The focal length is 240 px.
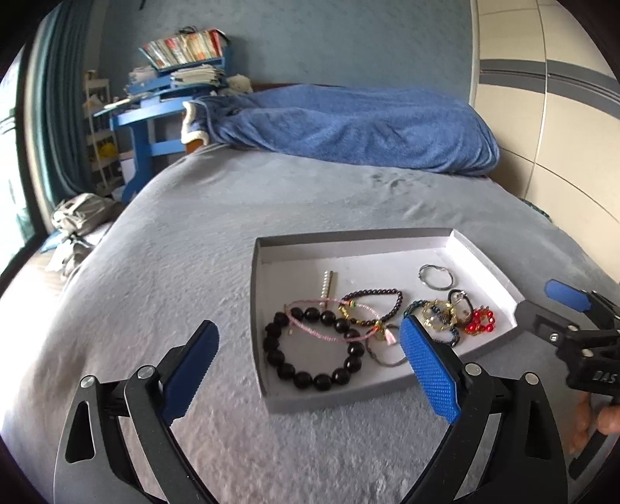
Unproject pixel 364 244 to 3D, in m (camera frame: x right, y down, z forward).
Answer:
(0.070, -0.015, 0.302)

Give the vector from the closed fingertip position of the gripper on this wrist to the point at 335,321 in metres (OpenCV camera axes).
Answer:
(0.023, 0.024, 0.078)

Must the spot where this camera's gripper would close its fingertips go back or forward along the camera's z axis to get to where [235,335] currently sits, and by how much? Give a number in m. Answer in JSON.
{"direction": "forward", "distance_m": 0.071}

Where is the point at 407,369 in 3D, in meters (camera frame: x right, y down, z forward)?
(0.083, 0.097, 0.176)

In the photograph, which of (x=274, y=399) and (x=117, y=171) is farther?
(x=117, y=171)

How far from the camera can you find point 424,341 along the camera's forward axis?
0.088 m

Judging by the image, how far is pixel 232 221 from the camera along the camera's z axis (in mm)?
377

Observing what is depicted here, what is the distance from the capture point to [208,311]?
0.220m

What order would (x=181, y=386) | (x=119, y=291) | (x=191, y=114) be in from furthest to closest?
(x=191, y=114), (x=119, y=291), (x=181, y=386)

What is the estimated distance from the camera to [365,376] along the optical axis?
172mm

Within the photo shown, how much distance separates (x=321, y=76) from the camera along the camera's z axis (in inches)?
51.36

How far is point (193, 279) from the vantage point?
0.834 ft

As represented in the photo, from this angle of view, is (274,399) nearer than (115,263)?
Yes

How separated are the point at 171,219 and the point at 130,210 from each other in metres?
0.134

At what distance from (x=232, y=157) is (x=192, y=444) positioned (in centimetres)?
81.0

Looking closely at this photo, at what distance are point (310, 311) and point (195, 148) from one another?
0.887 m

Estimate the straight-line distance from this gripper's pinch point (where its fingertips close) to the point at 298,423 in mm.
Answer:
85

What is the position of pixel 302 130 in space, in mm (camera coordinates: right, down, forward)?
(-30, -489, 840)

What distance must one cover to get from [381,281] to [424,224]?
0.711 feet

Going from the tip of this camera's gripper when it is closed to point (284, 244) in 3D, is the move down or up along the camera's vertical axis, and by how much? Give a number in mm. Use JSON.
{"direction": "up", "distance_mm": 49}

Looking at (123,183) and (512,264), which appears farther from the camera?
(123,183)

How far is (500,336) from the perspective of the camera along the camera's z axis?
0.156 metres

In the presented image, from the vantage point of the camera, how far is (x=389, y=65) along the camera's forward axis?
49.29 inches

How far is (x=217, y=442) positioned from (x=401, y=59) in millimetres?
2063

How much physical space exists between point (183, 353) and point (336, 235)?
0.234 m

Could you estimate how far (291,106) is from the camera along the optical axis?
0.962 m

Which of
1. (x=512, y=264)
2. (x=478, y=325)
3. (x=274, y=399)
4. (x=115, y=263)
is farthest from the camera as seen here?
(x=512, y=264)
